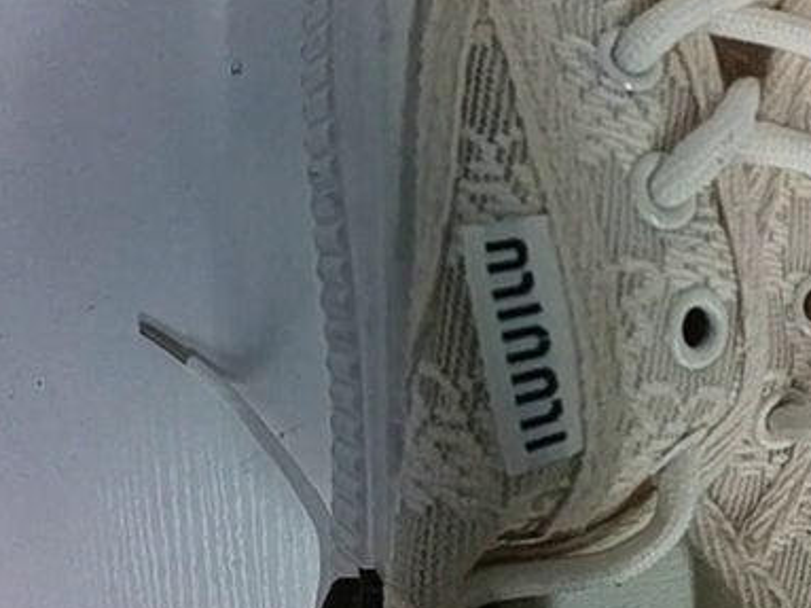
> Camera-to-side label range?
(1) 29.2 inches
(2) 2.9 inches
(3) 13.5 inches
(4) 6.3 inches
2
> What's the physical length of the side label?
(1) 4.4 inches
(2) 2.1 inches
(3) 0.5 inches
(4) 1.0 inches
4
